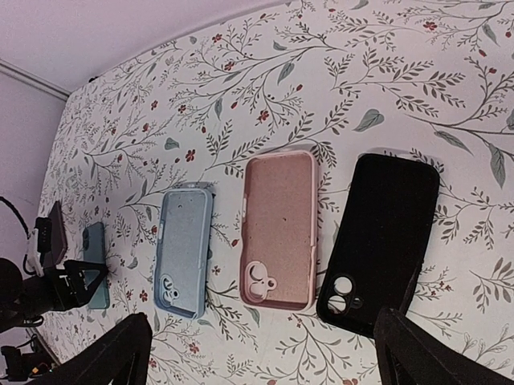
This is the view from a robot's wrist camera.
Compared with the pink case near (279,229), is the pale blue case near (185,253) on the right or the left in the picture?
left

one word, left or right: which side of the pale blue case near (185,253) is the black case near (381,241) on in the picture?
right

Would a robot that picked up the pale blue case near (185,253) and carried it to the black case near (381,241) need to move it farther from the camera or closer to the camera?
closer

